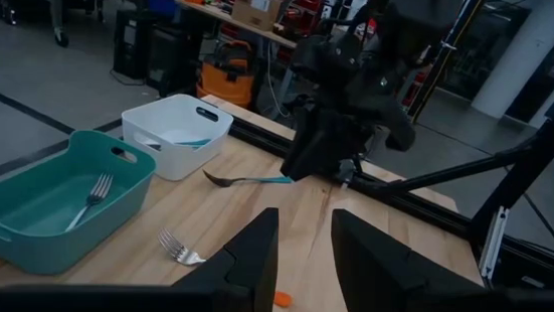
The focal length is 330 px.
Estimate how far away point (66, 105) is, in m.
2.274
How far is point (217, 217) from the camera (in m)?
0.540
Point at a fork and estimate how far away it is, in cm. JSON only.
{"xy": [99, 193], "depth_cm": 48.0}
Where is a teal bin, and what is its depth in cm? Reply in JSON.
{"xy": [18, 212], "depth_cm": 41.9}
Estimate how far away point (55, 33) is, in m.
3.112
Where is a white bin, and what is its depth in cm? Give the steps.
Position in the image: (176, 127)
Edge pixels: (153, 102), (208, 159)
Size in pixels = √((208 − 153)² + (159 − 102)²) = 79 px
Physical size ≈ 15.5 cm
Depth = focal length × physical size ÷ size in pixels = 330 × 15.5 ÷ 79 = 64.7 cm
